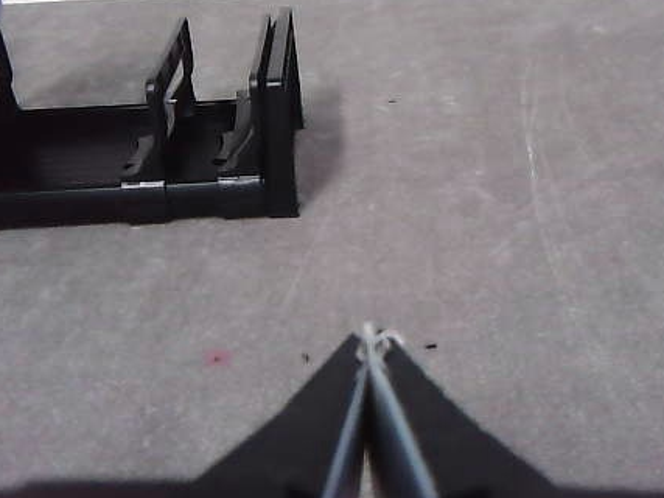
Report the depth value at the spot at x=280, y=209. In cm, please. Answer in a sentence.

Looking through the camera, the spot at x=280, y=209 is about 37.5 centimetres away.

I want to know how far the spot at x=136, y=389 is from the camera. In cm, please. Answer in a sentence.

The range from the camera to the spot at x=136, y=389 is 28.5 centimetres.

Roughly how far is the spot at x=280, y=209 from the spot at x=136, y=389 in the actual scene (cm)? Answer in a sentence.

From the spot at x=280, y=209 to the spot at x=136, y=389 it is 12.8 centimetres.

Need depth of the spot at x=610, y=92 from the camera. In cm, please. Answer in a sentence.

The distance between the lens and the spot at x=610, y=92 is 47.3 centimetres.

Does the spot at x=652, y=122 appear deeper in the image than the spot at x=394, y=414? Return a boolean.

true

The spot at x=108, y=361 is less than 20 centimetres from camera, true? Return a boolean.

false

